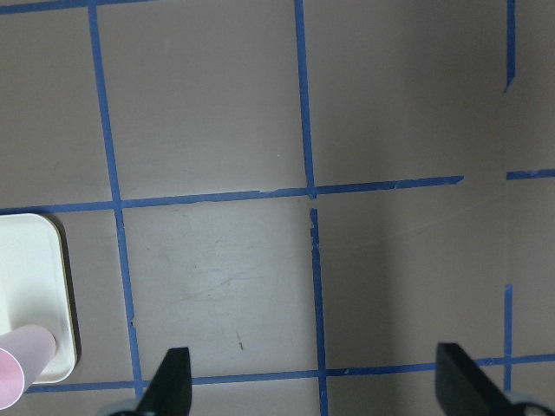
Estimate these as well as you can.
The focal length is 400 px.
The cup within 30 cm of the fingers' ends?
Nope.
